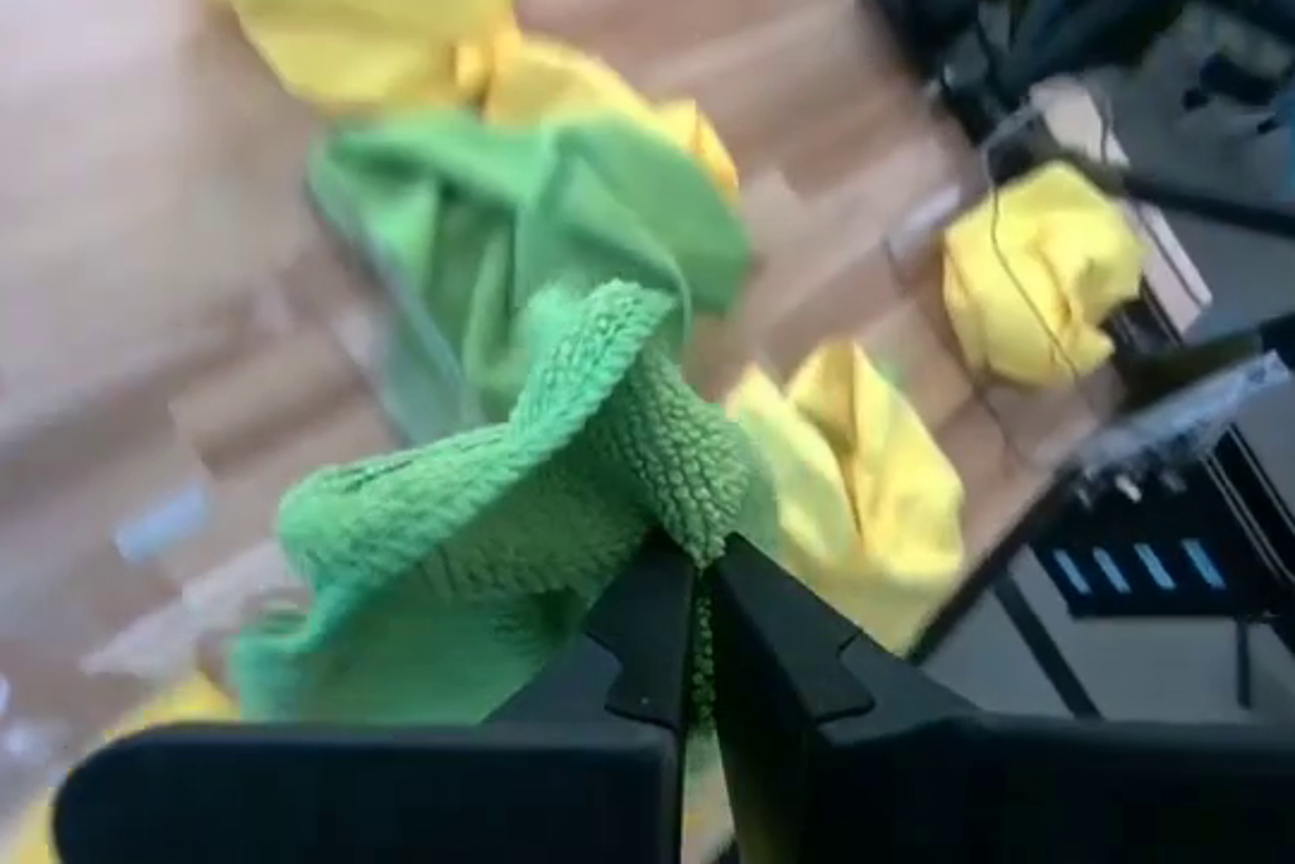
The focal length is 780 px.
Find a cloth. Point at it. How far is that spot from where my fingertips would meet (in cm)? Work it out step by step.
Where the fingertips would meet: pixel (701, 574), depth: about 11.0 cm
Cloth: pixel (492, 212), depth: about 43.3 cm
Forward = object depth - fingertip depth = 43.3 - 11.0 = 32.3 cm
Right of the fingertips: about -8.6 cm
Down from the fingertips: about -14.5 cm
Straight-line distance = sqrt(forward^2 + right^2 + down^2) = sqrt(32.3^2 + (-8.6)^2 + (-14.5)^2) = 36.4 cm
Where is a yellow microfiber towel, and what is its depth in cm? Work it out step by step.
Pixel: (1037, 279)
Edge pixels: (955, 327), (1133, 233)
Apparent size = sqrt((1133 - 955)^2 + (327 - 233)^2) = 201 px
Real size: about 15.0 cm
Depth = focal length * real size / apparent size = 780 * 15.0 / 201 = 58.2 cm
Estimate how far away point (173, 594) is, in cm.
36.2
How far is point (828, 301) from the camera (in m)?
0.557
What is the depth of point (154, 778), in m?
0.034
